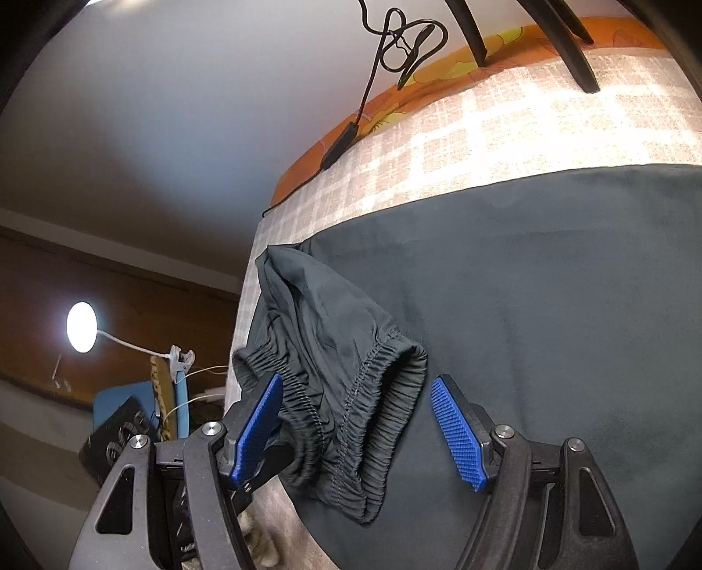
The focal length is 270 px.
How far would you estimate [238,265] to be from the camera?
1226 millimetres

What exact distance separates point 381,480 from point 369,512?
24 mm

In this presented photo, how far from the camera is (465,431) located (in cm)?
7.2

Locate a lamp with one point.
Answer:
(81, 327)

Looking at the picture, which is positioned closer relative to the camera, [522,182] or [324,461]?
[522,182]

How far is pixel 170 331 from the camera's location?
1203mm

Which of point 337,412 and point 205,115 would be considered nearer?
point 337,412

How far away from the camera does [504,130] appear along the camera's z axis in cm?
11.0

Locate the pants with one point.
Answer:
[549,307]

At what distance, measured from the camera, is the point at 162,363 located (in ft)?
1.916

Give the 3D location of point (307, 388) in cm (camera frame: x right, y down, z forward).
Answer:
(-2.8, 5.5, 15.7)

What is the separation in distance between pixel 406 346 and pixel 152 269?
144.0cm

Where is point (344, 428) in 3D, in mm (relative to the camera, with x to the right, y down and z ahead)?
(-5, 68, 129)

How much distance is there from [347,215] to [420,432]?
0.165m

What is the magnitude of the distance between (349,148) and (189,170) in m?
0.402

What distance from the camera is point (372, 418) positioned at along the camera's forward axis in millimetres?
123

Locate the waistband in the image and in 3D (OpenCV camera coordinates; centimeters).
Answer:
[369, 417], at (0.7, 5.7, 12.0)

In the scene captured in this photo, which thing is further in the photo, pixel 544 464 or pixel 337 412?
pixel 337 412

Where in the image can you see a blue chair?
[112, 398]

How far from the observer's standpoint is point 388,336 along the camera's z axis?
13.1 cm

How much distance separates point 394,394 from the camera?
122mm
